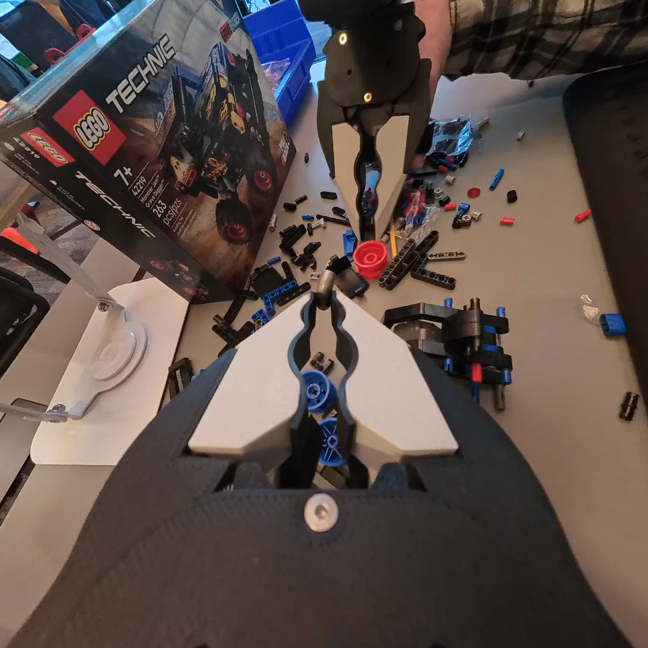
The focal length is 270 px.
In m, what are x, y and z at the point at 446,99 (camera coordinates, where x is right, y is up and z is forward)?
(0.157, 0.288, 0.349)

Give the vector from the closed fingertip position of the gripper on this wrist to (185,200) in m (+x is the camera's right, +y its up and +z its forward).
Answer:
(-0.119, 0.090, 0.081)

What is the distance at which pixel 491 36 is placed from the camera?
228 mm

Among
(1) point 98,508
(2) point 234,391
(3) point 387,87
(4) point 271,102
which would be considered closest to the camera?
(1) point 98,508

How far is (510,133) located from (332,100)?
0.20m

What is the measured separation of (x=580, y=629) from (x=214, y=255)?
291mm

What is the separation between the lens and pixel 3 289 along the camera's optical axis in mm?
945

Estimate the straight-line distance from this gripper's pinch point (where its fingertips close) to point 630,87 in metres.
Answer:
0.34

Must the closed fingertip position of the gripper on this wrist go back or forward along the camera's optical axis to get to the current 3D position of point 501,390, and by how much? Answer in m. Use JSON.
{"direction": "forward", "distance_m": 0.026}

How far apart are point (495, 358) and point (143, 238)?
0.27 metres

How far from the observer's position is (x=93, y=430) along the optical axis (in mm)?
279

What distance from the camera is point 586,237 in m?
0.21

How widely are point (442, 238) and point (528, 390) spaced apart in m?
0.15

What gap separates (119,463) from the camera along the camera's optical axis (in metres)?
0.06

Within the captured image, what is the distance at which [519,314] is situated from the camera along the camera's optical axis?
202mm

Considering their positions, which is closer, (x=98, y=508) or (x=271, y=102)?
(x=98, y=508)

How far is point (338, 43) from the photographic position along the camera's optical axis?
20.7 cm

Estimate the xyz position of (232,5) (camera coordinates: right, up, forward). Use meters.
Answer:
(-0.092, 0.320, 0.273)

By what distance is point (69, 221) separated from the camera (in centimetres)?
248.2

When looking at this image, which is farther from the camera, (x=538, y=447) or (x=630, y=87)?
(x=630, y=87)

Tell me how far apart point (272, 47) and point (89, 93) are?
1.540ft

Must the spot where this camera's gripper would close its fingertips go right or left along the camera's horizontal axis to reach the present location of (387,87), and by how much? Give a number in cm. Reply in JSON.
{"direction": "right", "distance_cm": 4.8}

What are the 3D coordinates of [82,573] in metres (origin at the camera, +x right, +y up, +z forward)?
(-0.040, -0.042, 0.045)

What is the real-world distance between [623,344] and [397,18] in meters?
0.27

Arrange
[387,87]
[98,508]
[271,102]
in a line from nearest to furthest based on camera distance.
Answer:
[98,508]
[387,87]
[271,102]

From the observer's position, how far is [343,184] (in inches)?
9.87
